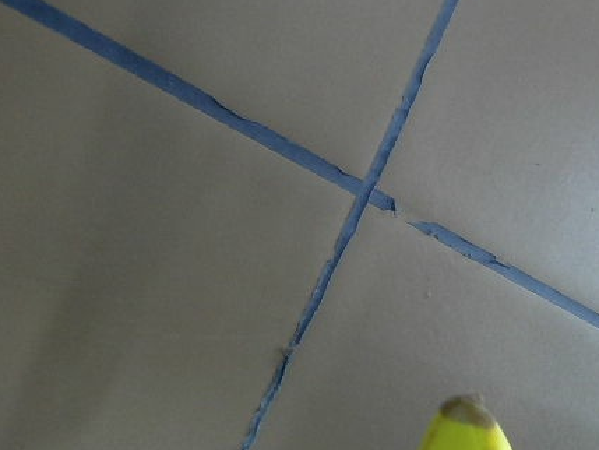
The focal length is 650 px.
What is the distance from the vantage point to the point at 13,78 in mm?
306

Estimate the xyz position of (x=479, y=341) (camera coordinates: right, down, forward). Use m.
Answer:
(0.131, 0.085, 0.467)

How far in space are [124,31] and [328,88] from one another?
11.7 cm

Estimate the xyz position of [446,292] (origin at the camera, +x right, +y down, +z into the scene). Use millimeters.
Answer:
(102, 47, 445)

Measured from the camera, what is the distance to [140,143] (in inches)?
13.23

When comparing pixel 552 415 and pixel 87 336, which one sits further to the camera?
pixel 552 415

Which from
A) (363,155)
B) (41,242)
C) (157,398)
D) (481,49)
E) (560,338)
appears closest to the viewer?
(41,242)

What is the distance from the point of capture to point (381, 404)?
0.436 m

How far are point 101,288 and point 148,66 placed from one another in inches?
4.52

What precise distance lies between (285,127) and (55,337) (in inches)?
6.39

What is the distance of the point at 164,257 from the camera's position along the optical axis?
0.352 meters

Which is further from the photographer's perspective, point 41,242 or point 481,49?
point 481,49

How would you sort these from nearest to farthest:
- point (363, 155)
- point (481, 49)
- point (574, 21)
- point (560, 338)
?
point (363, 155) < point (481, 49) < point (574, 21) < point (560, 338)

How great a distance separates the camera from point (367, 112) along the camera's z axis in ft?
1.287

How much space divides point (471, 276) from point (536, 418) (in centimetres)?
14.8

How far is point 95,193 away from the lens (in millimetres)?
331

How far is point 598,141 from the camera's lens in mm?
489

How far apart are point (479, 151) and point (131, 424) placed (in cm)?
27.6

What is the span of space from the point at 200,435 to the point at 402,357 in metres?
0.142

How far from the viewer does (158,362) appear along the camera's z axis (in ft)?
1.182

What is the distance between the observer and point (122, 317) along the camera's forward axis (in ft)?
1.139

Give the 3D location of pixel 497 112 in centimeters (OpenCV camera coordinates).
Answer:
(13.7, -7.8, 43.8)

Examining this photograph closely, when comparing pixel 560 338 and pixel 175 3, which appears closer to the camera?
pixel 175 3
